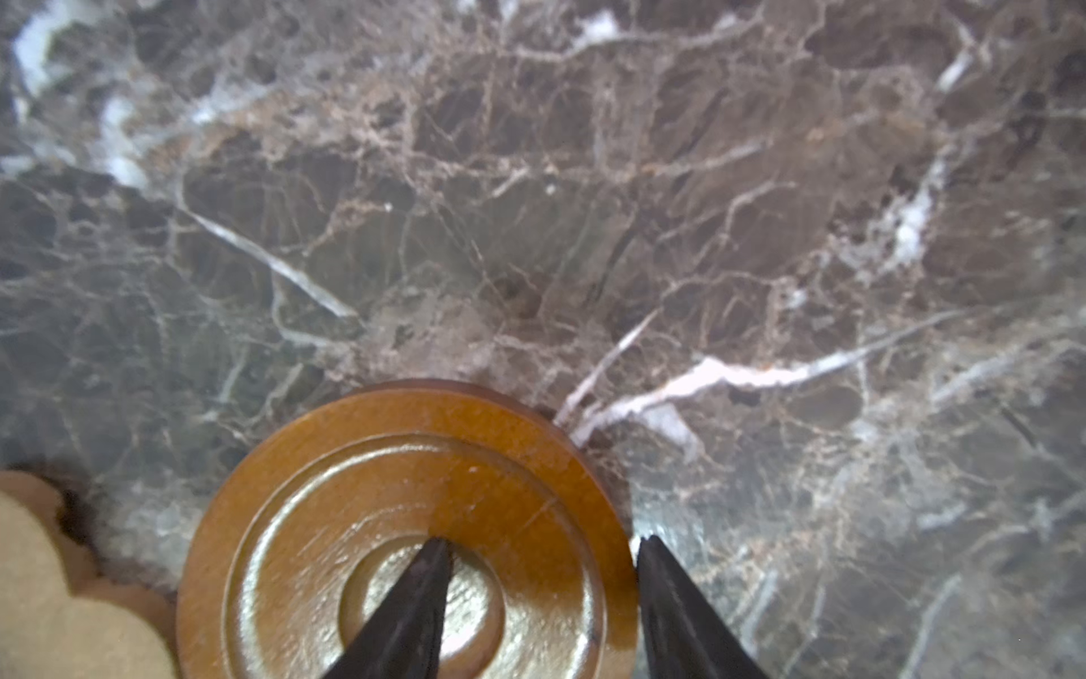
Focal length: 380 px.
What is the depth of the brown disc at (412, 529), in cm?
8.7
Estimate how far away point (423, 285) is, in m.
0.096
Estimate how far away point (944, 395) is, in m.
0.107
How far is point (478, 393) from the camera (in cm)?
9.0
